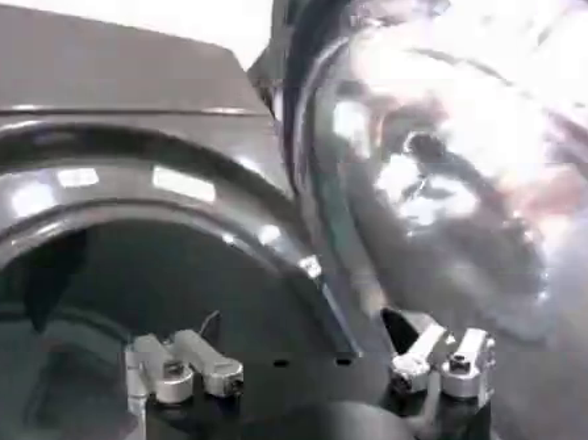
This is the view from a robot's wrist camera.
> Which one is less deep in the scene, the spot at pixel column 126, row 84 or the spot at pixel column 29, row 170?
the spot at pixel column 29, row 170
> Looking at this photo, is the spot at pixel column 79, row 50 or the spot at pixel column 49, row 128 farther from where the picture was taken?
the spot at pixel column 79, row 50
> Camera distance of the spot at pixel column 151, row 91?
0.564 metres
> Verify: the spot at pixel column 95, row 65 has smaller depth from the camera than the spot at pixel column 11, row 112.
no
